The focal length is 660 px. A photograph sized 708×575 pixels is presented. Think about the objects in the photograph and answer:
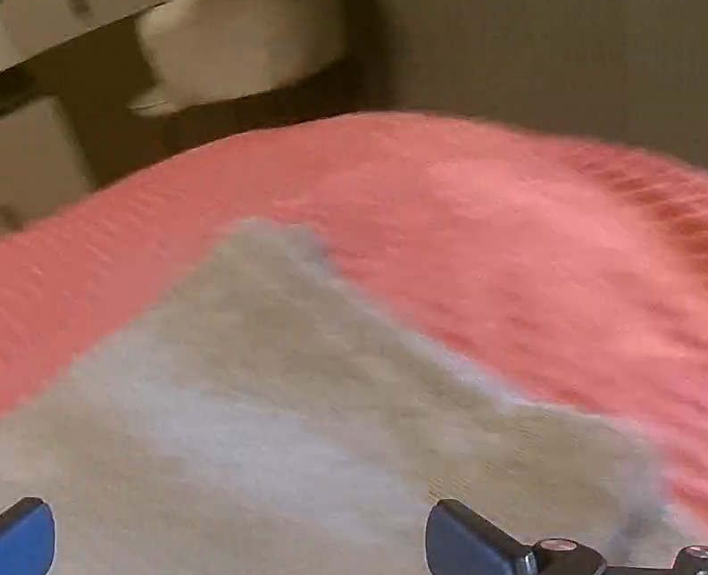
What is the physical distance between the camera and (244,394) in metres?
0.243

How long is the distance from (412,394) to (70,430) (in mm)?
140

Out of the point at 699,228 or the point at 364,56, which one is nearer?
the point at 699,228

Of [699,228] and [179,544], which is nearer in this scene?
[179,544]

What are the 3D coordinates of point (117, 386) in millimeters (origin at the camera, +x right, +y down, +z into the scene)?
(-99, 41, 266)

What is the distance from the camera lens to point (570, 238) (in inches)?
13.71

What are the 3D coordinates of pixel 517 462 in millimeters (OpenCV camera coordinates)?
(49, 50, 188)

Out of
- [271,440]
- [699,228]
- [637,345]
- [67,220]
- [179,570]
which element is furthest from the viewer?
[67,220]

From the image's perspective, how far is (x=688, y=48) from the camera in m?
0.848

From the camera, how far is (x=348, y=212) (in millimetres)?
425

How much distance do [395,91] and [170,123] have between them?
546mm

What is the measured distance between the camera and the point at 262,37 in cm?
123.9

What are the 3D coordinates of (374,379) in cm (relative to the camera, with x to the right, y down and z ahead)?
(0.7, 3.2, 23.2)

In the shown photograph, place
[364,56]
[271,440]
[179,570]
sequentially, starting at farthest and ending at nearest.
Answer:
[364,56] → [271,440] → [179,570]

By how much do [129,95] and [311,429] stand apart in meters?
1.359

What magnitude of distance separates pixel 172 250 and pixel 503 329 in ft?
0.804

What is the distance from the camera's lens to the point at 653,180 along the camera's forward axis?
388 mm

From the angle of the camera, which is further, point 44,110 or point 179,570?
point 44,110

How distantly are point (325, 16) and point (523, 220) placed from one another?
1.088 meters

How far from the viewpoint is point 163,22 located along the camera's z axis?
3.882 ft

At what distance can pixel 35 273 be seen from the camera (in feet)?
1.548

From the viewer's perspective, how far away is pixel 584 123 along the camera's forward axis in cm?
112.2

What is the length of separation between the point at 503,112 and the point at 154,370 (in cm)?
116.2
